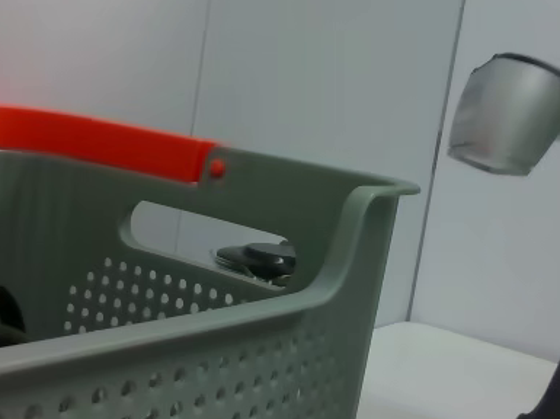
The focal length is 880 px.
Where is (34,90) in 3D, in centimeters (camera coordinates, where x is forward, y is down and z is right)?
(50.8, -6.8, -14.1)

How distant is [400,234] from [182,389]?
68.4 centimetres

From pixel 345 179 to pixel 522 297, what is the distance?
56.5 centimetres

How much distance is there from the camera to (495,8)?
903 mm

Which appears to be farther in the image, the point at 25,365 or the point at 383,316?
the point at 383,316

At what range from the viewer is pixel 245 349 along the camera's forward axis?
27.6 centimetres

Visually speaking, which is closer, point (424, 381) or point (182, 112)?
point (182, 112)

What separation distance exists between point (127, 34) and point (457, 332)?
1.767ft

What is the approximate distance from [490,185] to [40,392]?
2.498 feet

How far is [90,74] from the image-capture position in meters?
0.539

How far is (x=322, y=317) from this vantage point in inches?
12.50

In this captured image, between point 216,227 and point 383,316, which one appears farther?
point 383,316

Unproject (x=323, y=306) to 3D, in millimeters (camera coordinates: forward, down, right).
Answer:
(316, 35, 16)

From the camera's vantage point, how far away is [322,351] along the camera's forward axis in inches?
12.71

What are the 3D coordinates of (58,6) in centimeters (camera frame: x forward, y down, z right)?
(50.9, -11.7, -12.7)

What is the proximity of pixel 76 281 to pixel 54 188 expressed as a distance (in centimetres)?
5.3

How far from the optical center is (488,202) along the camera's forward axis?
36.20 inches

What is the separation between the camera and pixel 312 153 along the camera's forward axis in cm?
74.9

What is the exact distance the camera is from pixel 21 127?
48.4 centimetres

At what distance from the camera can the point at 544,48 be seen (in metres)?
0.881

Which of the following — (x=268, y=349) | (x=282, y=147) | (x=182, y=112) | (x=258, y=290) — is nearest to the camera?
(x=268, y=349)

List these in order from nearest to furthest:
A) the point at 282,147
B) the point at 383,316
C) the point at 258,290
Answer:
1. the point at 258,290
2. the point at 282,147
3. the point at 383,316

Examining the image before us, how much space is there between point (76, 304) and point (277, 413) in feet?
0.709
